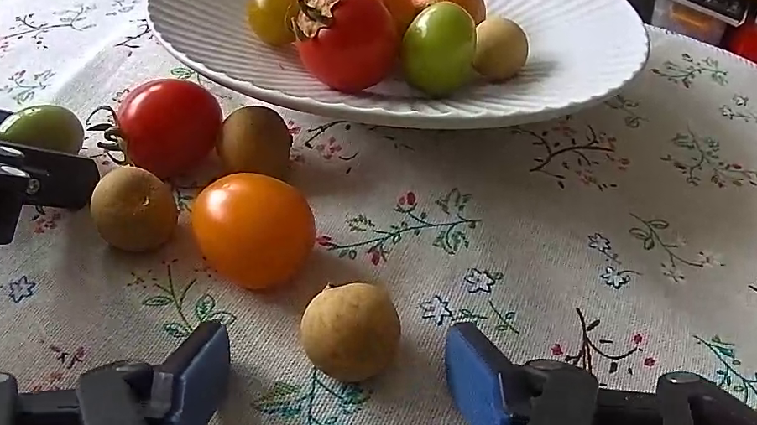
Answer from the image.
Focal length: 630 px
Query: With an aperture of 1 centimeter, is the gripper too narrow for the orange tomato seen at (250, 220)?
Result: Yes.
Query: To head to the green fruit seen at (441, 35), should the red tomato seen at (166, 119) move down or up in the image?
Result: Up.
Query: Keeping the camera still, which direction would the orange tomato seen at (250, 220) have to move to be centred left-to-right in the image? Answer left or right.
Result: Right.
